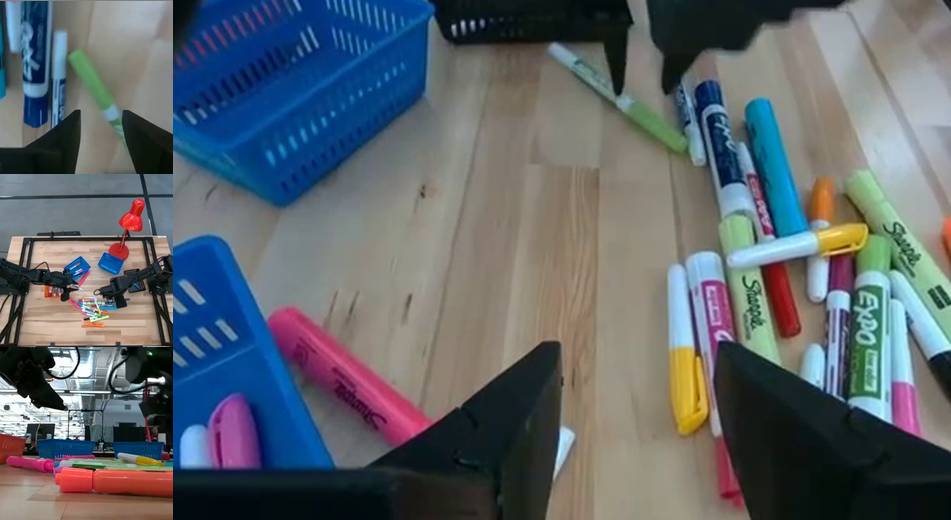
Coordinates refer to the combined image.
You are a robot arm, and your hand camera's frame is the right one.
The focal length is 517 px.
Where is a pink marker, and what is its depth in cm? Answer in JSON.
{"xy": [343, 376], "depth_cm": 21.3}
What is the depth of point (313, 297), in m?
0.25
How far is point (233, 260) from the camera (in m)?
0.20
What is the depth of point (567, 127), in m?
0.34
